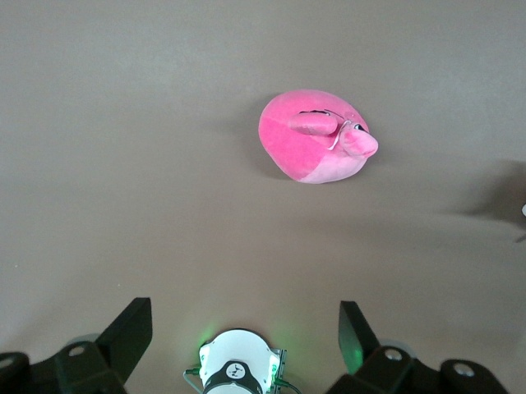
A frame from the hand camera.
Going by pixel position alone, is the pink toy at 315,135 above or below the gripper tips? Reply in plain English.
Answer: The pink toy at 315,135 appears above the gripper tips in the shot.
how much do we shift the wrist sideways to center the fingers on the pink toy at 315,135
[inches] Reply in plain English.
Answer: Laterally, the pink toy at 315,135 lies away from the gripper tips by 3.1 in to the right.
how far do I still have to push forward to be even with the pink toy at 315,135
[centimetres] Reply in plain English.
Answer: For the fingertips to be even with the pink toy at 315,135, the arm must advance 28.5 cm.
